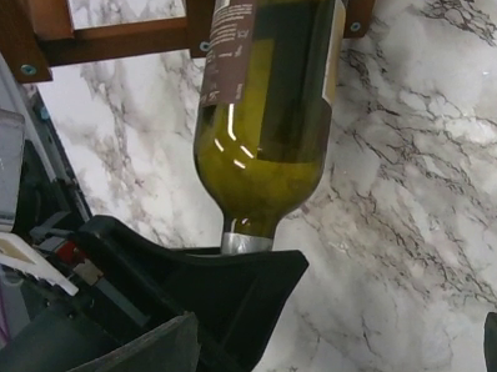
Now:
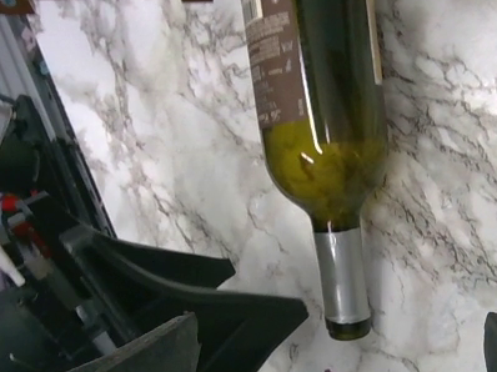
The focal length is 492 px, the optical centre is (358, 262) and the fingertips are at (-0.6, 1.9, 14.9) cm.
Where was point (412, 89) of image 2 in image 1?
[397, 120]
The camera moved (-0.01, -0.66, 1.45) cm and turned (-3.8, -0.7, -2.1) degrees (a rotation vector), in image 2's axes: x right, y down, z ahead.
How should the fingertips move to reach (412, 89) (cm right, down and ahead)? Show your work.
Same point in image 1: (397, 120)
Lens distortion: small
Corrected for the turn = (397, 120) rotated by (3.8, 0.7, 2.1) degrees = (410, 85)
Shift in y = 85 - 89 = -4 px, too small to triangulate
Depth by eye ~ 31.3 cm
Right of the camera = (x - centre x) * depth / focal length = (412 - 358) * 31.3 / 492 = 3.4 cm
Down from the camera = (y - centre y) * depth / focal length = (89 - 262) * 31.3 / 492 = -11.0 cm
Offset = (right, down, depth) - fingertips = (3.4, -11.0, 31.3) - (-0.6, 1.9, 14.9) = (4.0, -12.9, 16.4) cm
Would closing now pinch that exact spot? no
